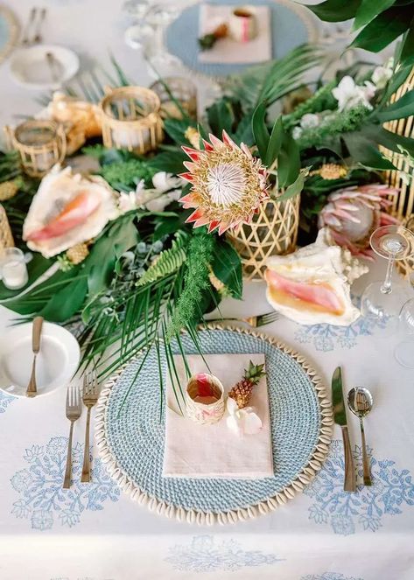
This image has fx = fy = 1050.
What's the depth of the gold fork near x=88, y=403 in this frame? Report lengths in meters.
1.722

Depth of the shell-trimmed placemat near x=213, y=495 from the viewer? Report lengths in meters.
1.611

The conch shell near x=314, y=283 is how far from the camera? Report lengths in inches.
71.1

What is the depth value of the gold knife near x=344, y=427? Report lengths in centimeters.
169.4

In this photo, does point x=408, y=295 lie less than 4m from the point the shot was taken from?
yes

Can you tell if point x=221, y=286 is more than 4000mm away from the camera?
no

